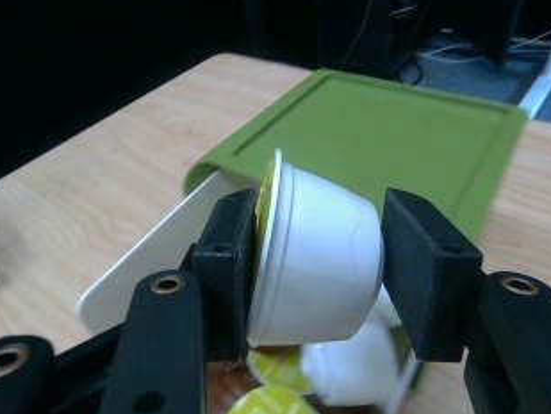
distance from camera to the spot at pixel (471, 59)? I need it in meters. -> Looks like 1.792 m.
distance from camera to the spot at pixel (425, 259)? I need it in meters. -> Looks like 0.074 m.
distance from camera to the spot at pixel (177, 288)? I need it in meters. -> Looks like 0.067 m.
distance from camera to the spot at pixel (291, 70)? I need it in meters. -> Looks like 0.573 m.
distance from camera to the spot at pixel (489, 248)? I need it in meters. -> Looks like 0.299 m.
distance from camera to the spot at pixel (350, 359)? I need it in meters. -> Looks like 0.170 m.
